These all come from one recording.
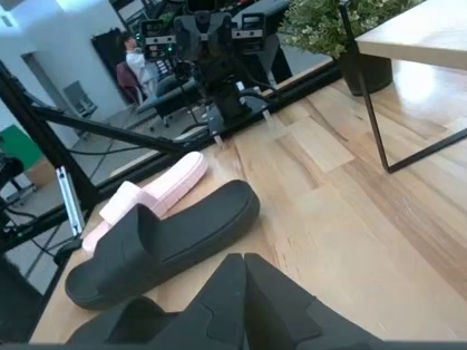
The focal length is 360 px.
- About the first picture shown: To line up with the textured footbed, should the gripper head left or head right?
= left
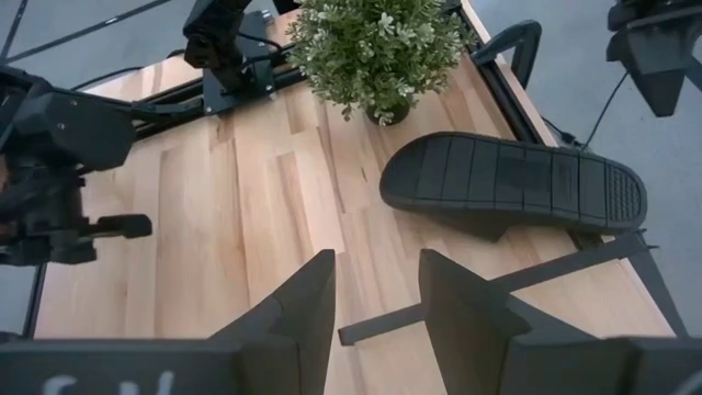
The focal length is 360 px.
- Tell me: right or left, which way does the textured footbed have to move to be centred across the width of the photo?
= left
